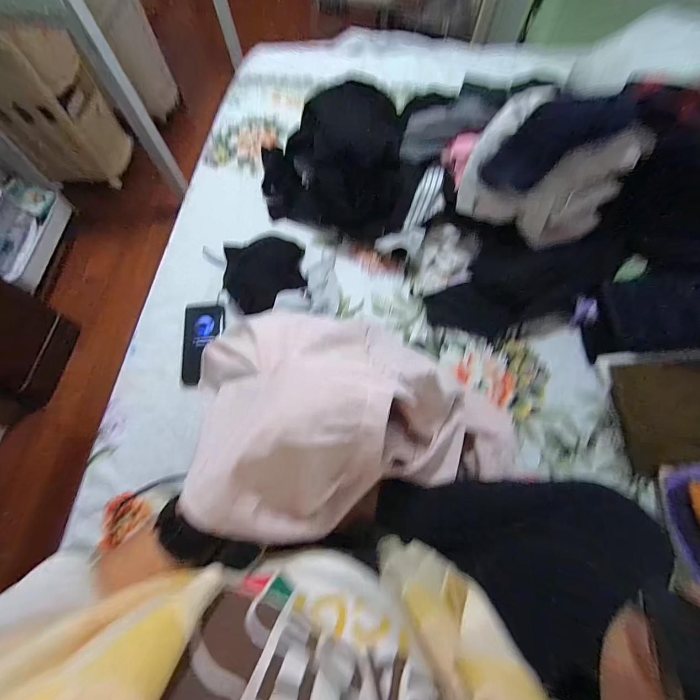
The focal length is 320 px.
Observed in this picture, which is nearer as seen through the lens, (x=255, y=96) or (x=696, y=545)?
(x=696, y=545)

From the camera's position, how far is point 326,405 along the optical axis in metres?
0.294

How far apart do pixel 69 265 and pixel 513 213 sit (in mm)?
1609

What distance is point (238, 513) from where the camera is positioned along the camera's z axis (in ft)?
0.963

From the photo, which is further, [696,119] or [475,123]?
[475,123]

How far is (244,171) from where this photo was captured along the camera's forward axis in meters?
0.799

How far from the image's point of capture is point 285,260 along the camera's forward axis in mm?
689

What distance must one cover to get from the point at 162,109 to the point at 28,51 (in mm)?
574

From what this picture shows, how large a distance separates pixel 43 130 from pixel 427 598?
1800mm

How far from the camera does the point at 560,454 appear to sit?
56.1cm

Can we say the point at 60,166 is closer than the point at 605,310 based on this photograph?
No

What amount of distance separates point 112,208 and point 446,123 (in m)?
1.419

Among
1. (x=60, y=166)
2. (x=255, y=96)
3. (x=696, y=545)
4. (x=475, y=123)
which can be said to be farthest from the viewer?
(x=60, y=166)

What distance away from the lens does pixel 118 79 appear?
0.969 metres

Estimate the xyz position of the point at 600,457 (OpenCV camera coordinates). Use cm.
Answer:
(43.5, 18.8, 56.0)

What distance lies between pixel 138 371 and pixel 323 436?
0.478 meters

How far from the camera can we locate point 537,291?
0.639m

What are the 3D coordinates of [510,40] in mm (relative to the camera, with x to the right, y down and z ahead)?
(543, -1045, 1088)

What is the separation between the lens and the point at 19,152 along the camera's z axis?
1.143m

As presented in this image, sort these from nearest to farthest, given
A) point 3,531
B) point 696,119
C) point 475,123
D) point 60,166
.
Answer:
point 696,119, point 475,123, point 3,531, point 60,166

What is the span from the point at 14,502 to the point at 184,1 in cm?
218.2

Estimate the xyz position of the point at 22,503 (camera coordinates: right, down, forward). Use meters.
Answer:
(-1.102, 0.517, 1.084)

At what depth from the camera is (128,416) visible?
22.34 inches
